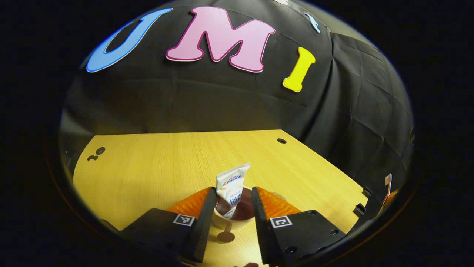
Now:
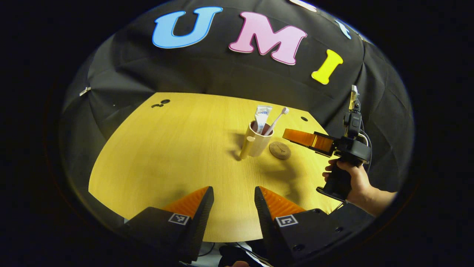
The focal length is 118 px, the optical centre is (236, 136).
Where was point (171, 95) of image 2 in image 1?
[107, 139]
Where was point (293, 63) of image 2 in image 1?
[260, 69]
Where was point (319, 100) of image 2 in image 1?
[293, 112]
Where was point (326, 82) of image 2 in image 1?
[299, 89]
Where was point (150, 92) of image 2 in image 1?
[89, 136]
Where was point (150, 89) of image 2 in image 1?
[88, 131]
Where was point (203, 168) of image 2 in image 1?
out of view
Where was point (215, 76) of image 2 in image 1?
[153, 106]
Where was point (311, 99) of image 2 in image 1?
[284, 114]
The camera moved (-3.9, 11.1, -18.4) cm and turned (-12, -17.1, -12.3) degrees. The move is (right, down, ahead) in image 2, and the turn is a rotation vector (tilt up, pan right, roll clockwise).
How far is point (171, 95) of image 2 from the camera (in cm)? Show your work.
Match in image 1: (107, 139)
Lens distortion: too large to triangulate
Depth ≈ 57.4 cm
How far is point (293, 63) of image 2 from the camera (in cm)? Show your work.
Match in image 1: (260, 69)
Lens distortion: too large to triangulate
Depth ≈ 45.6 cm
